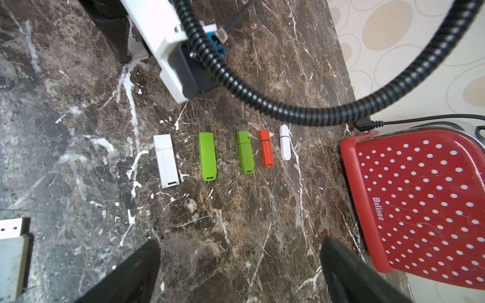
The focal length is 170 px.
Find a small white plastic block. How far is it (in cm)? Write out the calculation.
Location: (164, 148)
Edges: (161, 135), (170, 186)
Apparent span = sqrt((170 - 161)**2 + (186 - 135)**2) = 52 px
Real span ~ 5.5 cm
Depth = focal length * real span / apparent span = 170 * 5.5 / 52 = 18.0 cm
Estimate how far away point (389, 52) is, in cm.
45.6
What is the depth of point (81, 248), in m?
0.15
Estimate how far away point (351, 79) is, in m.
0.53
